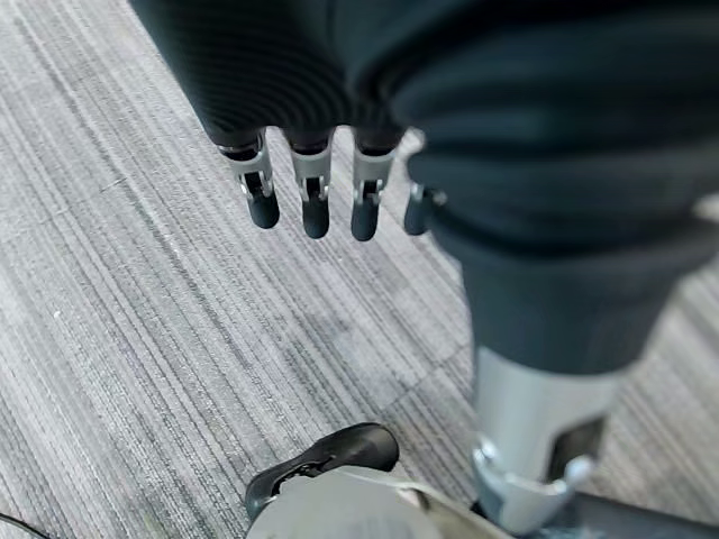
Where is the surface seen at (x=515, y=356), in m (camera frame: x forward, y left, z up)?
(0.073, -0.031, -0.014)

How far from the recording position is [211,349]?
0.479 m

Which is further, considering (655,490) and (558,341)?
(655,490)

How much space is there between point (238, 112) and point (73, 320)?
551 millimetres

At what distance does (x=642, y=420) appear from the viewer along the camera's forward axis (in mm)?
457

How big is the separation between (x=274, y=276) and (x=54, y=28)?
1.799ft

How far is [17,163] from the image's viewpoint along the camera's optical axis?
511mm

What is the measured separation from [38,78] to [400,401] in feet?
2.400

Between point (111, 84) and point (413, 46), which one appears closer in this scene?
point (413, 46)

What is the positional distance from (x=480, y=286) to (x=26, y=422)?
620 mm

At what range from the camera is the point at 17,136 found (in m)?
0.519

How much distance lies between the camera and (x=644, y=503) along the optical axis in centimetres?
43.3

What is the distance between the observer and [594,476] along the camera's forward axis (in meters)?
0.436

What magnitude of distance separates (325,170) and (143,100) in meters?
0.551

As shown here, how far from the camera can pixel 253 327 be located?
485 mm

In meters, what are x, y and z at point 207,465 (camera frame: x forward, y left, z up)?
(0.448, 0.202, -0.223)

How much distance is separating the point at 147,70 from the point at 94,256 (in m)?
0.306

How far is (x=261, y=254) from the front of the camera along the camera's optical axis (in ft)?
1.657

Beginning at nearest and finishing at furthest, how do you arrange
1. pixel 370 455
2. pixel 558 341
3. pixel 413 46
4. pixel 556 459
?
1. pixel 413 46
2. pixel 558 341
3. pixel 556 459
4. pixel 370 455

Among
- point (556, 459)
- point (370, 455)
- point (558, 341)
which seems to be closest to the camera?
point (558, 341)

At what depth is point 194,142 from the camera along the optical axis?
1.761 ft

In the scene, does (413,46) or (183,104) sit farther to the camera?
(183,104)

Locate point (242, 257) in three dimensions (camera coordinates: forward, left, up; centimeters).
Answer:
(50.4, 17.9, 4.6)
